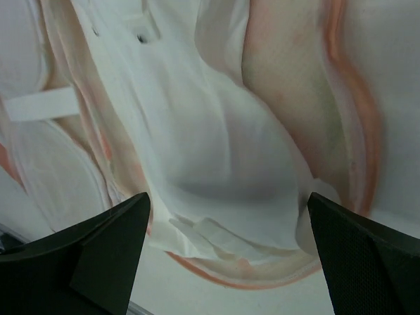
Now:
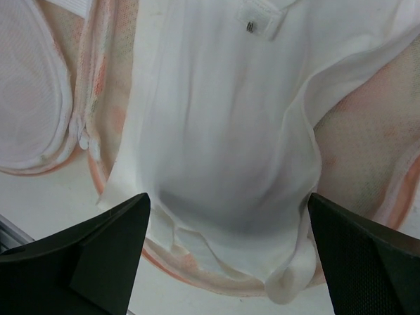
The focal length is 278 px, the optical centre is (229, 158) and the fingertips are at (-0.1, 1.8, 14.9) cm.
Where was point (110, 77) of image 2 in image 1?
[115, 144]
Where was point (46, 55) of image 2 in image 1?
[72, 149]
